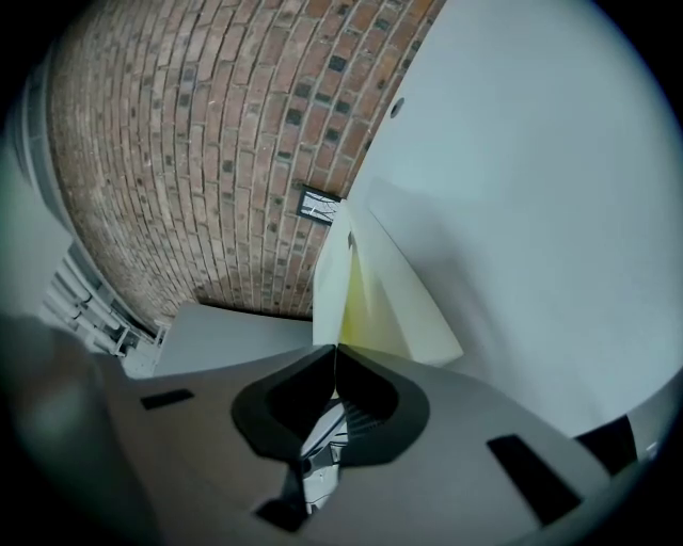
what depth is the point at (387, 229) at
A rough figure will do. 27 cm
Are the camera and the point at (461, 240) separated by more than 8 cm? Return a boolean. true
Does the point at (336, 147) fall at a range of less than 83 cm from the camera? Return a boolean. true
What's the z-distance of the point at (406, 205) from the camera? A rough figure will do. 23 cm
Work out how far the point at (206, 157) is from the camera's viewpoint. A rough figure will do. 36 cm
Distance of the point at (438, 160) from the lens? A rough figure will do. 17 cm
